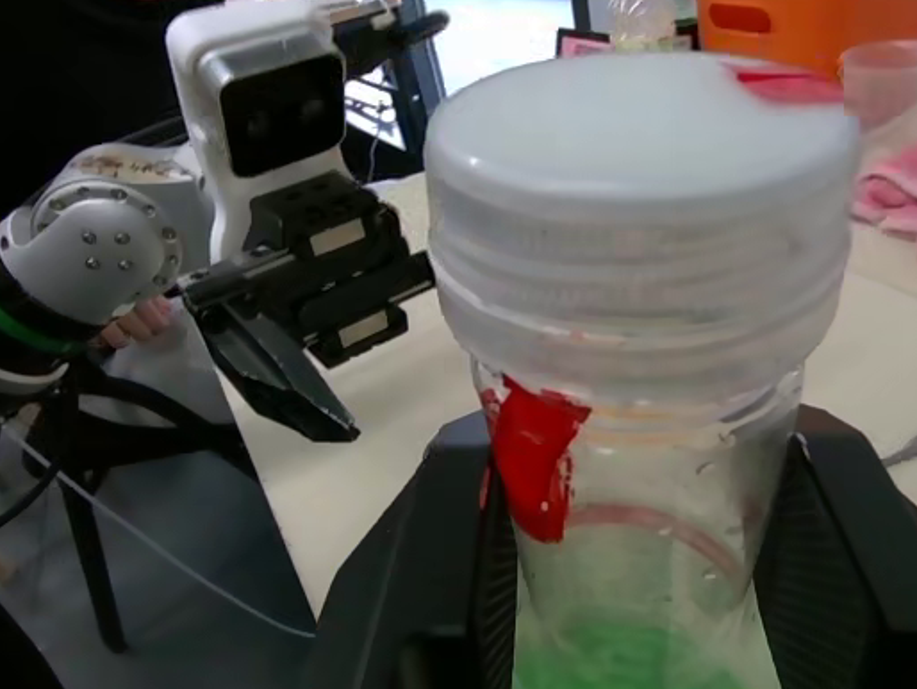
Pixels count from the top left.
Let's figure out how wide the white cap is. In metres, please.

0.036

What distance is the white cap from the camera at, in metres?

0.053

